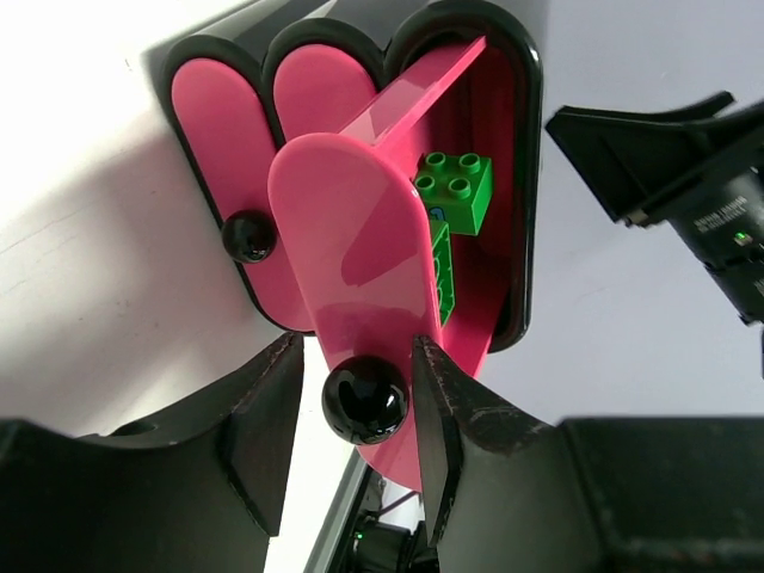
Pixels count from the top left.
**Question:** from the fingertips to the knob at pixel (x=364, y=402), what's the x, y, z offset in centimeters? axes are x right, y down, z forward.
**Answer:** 0.3, 1.9, 0.2

